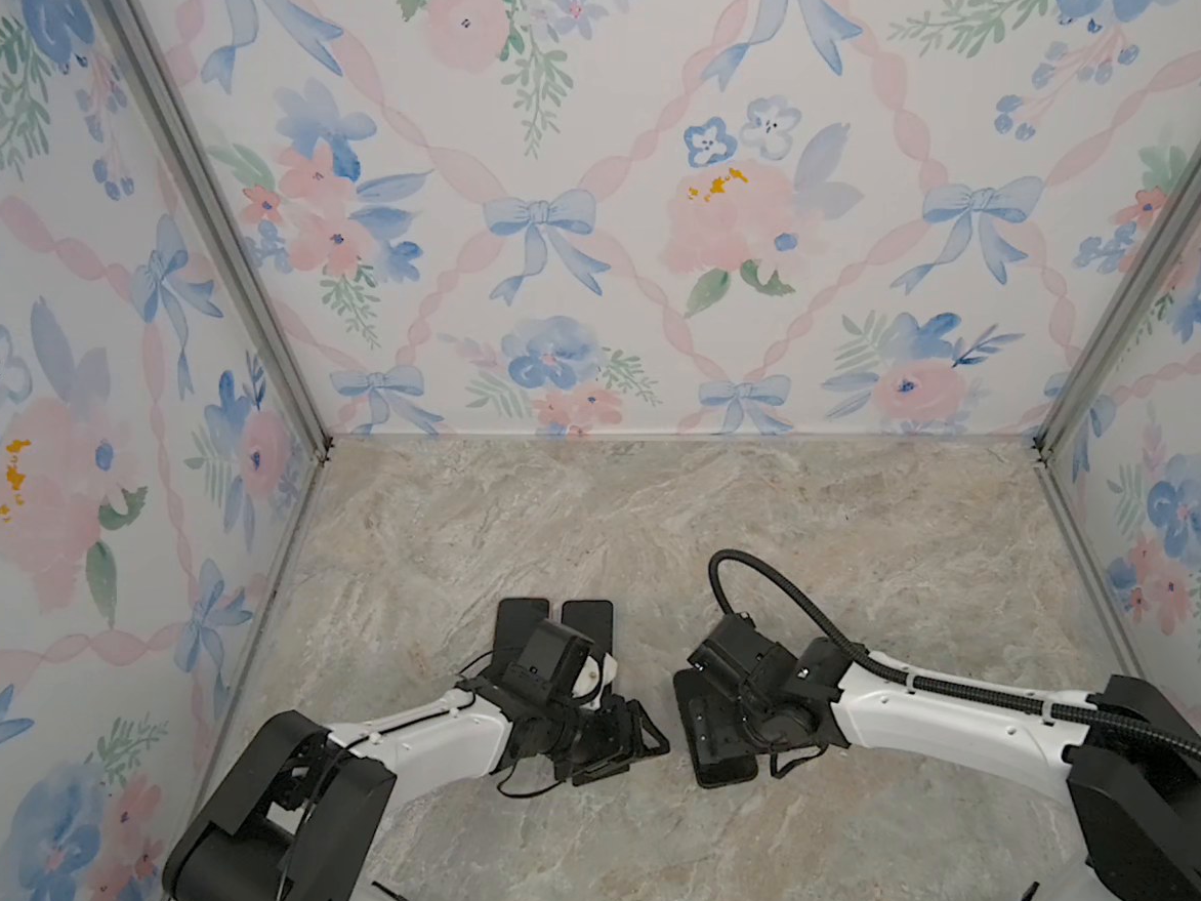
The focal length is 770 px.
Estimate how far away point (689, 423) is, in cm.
124.9
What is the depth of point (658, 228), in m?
0.998
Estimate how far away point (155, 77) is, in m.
0.817
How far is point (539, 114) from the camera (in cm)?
88.9
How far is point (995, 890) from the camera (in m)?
0.817
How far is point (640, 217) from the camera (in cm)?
98.1
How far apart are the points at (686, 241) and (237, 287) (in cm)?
59.6
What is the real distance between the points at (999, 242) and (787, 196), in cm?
29.6
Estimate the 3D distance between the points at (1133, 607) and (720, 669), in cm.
72.4
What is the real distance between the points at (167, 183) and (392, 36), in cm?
31.9
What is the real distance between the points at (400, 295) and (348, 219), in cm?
11.9
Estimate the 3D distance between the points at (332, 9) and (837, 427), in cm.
88.5
